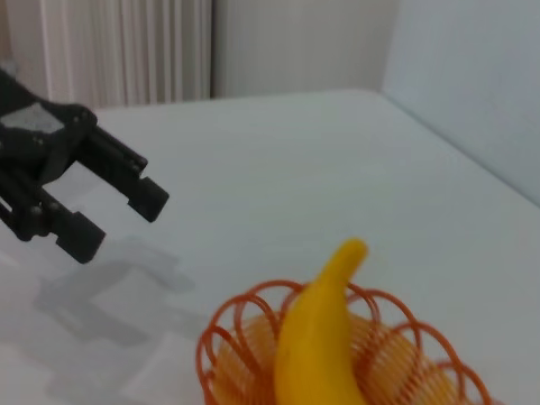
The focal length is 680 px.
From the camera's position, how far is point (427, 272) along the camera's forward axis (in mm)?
464

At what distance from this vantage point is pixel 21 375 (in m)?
0.360

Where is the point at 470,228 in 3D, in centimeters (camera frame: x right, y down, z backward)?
(15.2, 2.0, -51.9)

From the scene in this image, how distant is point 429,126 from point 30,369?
0.468m

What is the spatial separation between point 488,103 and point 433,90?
81 mm

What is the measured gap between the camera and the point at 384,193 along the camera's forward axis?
1.838 ft

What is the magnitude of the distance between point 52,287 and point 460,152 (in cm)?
39.6

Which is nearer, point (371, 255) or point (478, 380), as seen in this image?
point (478, 380)

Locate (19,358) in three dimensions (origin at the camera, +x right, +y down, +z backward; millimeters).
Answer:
(-137, 85, -370)

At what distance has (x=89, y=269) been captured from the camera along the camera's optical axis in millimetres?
444

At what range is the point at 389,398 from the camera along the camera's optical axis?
0.327m

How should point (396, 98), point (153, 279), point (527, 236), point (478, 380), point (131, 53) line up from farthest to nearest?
1. point (131, 53)
2. point (396, 98)
3. point (527, 236)
4. point (153, 279)
5. point (478, 380)

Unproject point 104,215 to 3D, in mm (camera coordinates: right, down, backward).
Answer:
(-123, 10, -505)

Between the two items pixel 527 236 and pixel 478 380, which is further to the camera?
pixel 527 236

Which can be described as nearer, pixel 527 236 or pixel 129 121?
pixel 527 236

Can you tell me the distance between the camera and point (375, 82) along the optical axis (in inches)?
34.43

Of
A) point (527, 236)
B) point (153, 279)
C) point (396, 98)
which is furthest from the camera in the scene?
point (396, 98)

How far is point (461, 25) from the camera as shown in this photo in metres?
0.622

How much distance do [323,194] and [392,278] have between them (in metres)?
0.119

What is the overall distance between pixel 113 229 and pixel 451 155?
0.321 metres

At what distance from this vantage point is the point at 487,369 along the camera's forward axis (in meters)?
0.384

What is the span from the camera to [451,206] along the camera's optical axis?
0.547 meters

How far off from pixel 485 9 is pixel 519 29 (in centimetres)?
4.5
